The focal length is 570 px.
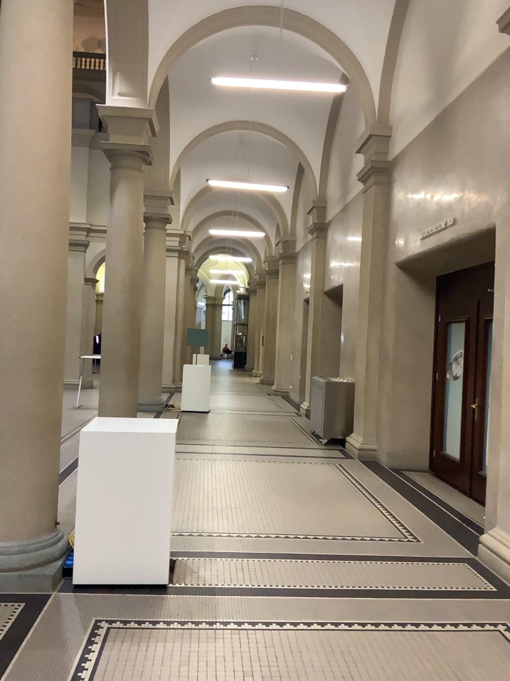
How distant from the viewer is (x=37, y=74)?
365 centimetres

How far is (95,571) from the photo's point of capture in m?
3.58

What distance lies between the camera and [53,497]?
3.84 metres

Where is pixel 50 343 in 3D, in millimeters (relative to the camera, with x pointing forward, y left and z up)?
(3756, 1349, -67)

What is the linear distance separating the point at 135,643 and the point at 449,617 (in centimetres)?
184

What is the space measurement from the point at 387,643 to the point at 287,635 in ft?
1.80

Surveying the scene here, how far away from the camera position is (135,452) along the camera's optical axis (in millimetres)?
3648

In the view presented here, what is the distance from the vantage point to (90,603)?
3359 millimetres

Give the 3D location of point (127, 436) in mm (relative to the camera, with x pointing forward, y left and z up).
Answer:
(3682, 822, -670)

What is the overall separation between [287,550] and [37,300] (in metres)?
2.57

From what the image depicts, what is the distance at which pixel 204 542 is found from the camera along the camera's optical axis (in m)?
4.39

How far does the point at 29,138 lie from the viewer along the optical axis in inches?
144

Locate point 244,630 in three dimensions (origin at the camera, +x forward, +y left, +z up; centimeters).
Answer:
(316, 5, -166)

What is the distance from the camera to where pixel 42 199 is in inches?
145

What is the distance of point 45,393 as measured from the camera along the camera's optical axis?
3.75m

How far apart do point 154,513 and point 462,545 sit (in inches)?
104
